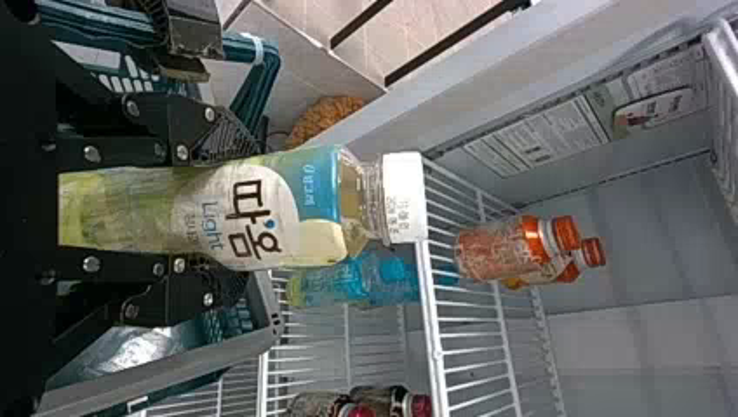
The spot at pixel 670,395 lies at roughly 50.9cm from the camera.
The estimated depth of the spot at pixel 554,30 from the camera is 30.5cm.
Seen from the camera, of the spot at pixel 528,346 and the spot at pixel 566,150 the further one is the spot at pixel 528,346.
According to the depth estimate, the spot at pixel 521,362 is 61.7cm from the camera.
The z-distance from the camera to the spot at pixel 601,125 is 44.0cm.
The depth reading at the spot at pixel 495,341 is 67.9cm.
